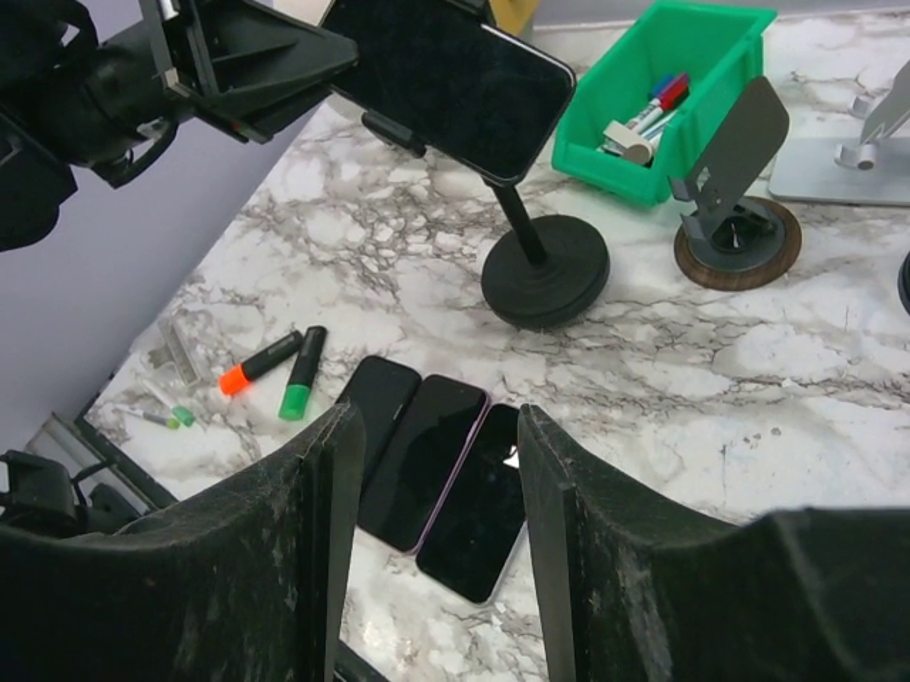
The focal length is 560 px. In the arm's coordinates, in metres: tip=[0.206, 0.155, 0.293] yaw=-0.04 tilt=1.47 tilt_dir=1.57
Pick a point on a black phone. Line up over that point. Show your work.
Black phone: at (465, 550)
Going straight down, the gripper lands at: (623, 595)
Error right in the image ≈ -0.108 m
Error up in the image ≈ 0.040 m
Image right, in the arm's axes = (cos(yaw), sin(yaw)) = (cos(-0.04), sin(-0.04)) = (0.999, -0.040)
Image up, in the arm's axes = (-sin(yaw), cos(yaw)) = (0.040, 0.999)
Move = error right * image right + error up * image up = -0.108 * (0.999, -0.040) + 0.040 * (0.040, 0.999) = (-0.106, 0.044) m
Goal = tip + move = (0.206, 0.155) + (-0.106, 0.044) = (0.100, 0.199) m
Length of the move = sqrt((-0.106)^2 + 0.044^2) = 0.115 m
Lined up before moving (within 0.02 m)? 0.115 >= 0.02, so no
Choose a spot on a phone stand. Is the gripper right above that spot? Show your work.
Phone stand: at (737, 242)
Going straight down, the gripper lands at: (623, 595)
Error right in the image ≈ 0.136 m
Error up in the image ≈ 0.247 m
Image right, in the arm's axes = (cos(yaw), sin(yaw)) = (cos(-0.04), sin(-0.04)) = (0.999, -0.040)
Image up, in the arm's axes = (-sin(yaw), cos(yaw)) = (0.040, 0.999)
Move = error right * image right + error up * image up = 0.136 * (0.999, -0.040) + 0.247 * (0.040, 0.999) = (0.146, 0.241) m
Goal = tip + move = (0.206, 0.155) + (0.146, 0.241) = (0.352, 0.396) m
Length of the move = sqrt(0.146^2 + 0.241^2) = 0.282 m
Lined up (within 0.02 m)? 0.282 >= 0.02, so no
